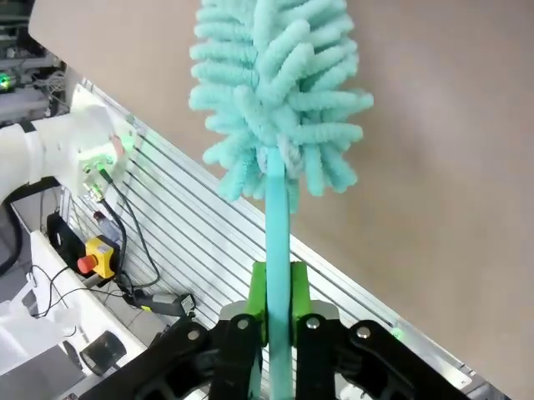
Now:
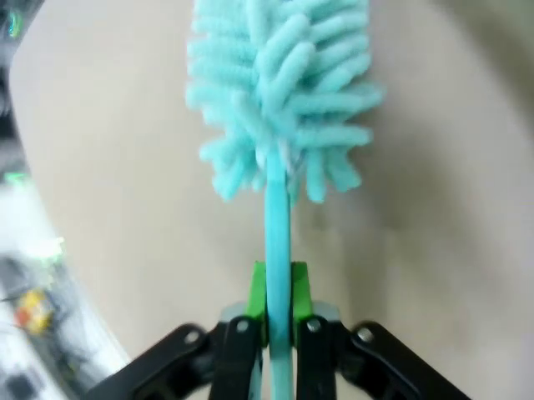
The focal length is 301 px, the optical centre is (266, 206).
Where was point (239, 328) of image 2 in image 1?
on the gripper
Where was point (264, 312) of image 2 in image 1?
on the gripper
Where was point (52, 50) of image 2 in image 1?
out of view
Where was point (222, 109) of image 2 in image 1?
moved
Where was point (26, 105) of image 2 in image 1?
[49, 44]
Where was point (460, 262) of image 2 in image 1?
out of view
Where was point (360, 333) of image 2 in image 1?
on the gripper
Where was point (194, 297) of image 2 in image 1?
[194, 22]
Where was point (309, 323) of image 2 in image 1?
on the gripper
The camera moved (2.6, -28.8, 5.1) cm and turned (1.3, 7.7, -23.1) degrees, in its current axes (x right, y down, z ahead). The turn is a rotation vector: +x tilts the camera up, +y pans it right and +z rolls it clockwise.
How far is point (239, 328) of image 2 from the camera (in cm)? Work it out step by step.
Same point in image 1: it moves with the camera, so can't triangulate
Depth: about 9.6 cm
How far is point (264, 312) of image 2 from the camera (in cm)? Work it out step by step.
Same point in image 1: it moves with the camera, so can't triangulate
Depth: about 11.1 cm
